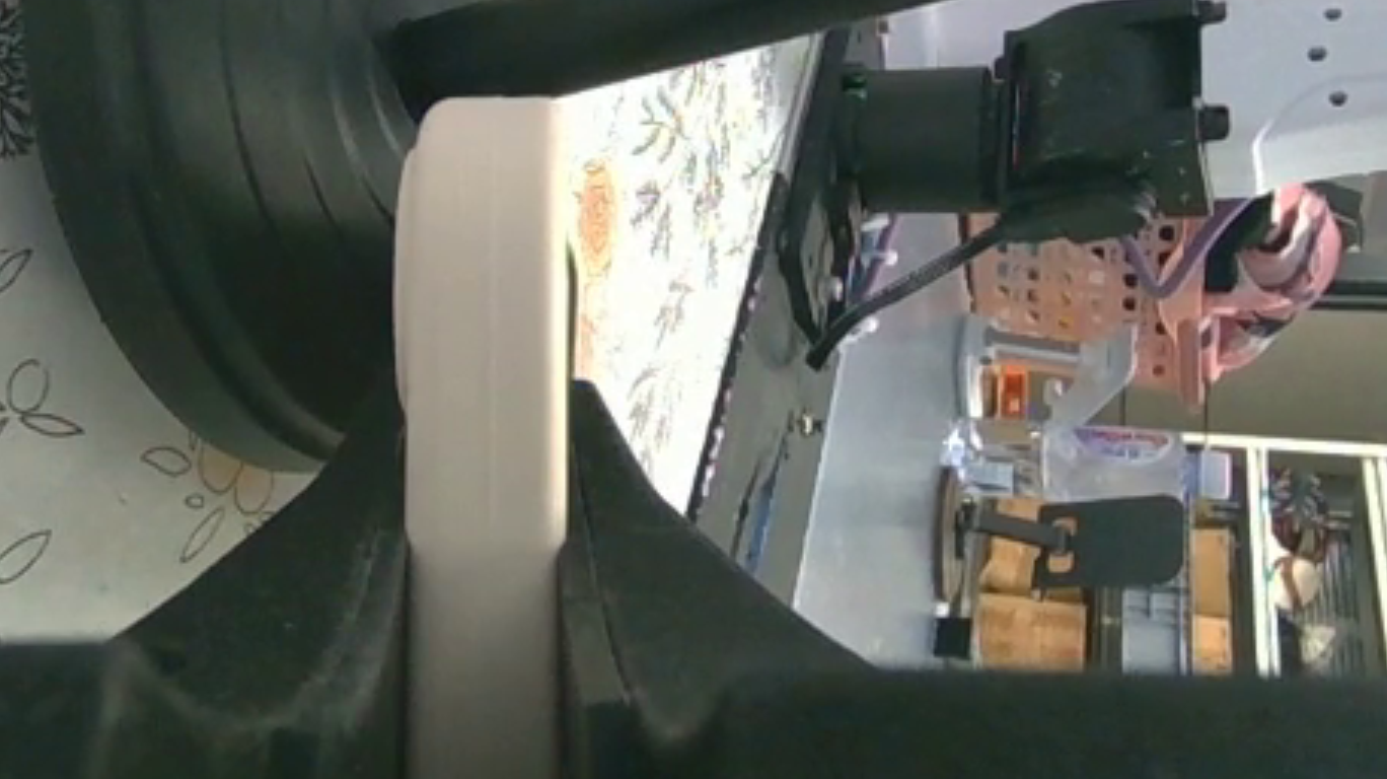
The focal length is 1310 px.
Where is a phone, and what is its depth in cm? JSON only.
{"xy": [482, 281], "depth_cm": 9.9}
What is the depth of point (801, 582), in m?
0.522
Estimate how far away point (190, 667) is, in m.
0.070
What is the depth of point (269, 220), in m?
0.171
